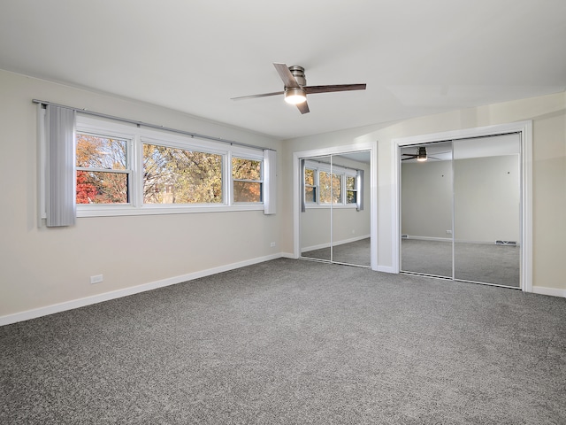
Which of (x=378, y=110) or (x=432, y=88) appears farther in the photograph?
(x=378, y=110)

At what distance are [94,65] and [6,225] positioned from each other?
6.01ft

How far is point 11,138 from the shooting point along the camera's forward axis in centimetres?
301

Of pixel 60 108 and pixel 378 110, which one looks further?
pixel 378 110

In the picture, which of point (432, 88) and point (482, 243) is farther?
point (482, 243)

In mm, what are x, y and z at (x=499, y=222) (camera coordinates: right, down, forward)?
(3119, 147, 4254)

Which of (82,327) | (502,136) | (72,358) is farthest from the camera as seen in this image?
(502,136)

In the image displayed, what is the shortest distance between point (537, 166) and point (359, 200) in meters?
2.53

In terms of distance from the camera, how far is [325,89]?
9.27ft

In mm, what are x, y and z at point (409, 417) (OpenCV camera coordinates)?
(702, 1133, 1632)

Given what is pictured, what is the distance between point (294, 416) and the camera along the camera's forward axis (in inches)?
64.6

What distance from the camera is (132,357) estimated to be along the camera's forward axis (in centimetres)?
229

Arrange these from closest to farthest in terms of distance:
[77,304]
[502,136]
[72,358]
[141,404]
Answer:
[141,404]
[72,358]
[77,304]
[502,136]

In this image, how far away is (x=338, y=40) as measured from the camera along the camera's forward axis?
247 cm

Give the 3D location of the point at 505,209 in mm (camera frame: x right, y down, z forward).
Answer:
(3149, -44, 4176)

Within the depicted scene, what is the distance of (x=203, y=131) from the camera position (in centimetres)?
483

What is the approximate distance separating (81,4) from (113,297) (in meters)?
3.12

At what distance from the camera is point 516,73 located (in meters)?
3.10

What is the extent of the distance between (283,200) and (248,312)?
3.47 m

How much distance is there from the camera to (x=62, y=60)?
279 cm

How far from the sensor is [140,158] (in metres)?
4.02

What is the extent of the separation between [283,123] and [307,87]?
2.15m

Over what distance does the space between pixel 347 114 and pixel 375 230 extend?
6.59 ft
